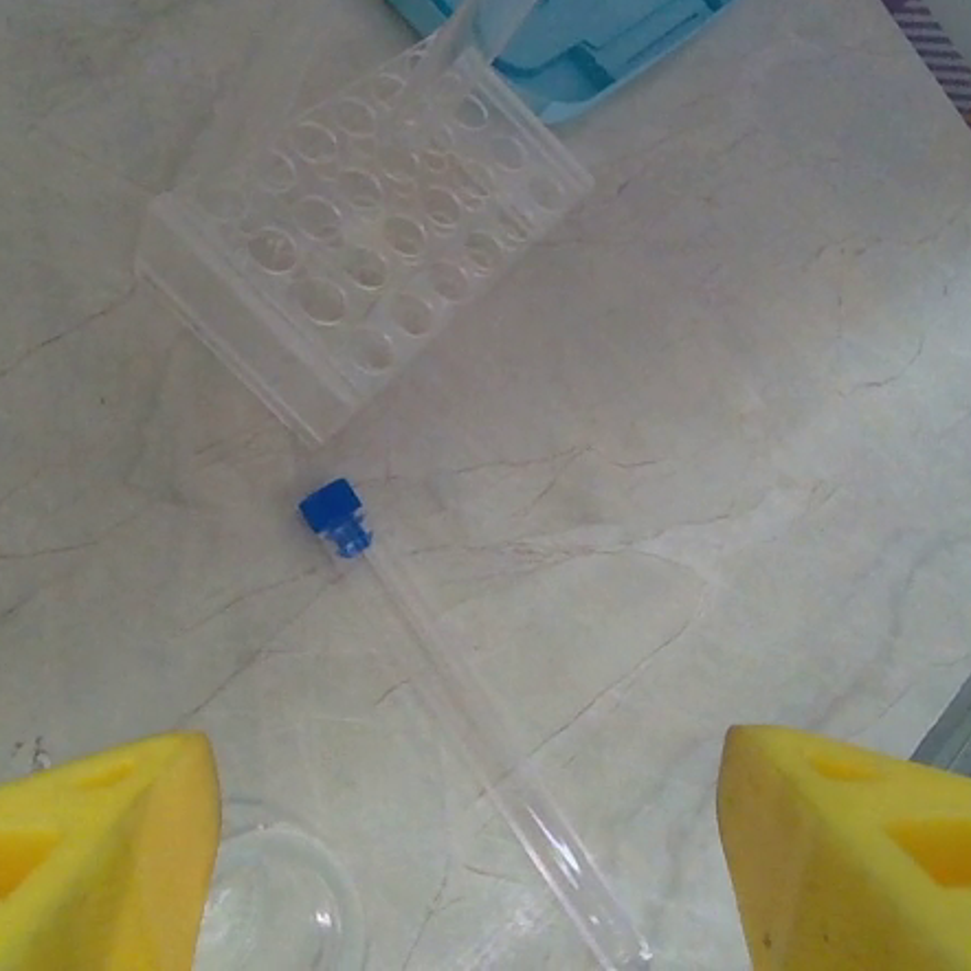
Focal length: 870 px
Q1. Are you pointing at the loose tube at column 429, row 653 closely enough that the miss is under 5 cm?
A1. No

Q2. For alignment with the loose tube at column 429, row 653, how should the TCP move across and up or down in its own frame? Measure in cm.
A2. 1 cm to the left / 9 cm down

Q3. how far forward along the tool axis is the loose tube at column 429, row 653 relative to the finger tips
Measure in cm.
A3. 13 cm

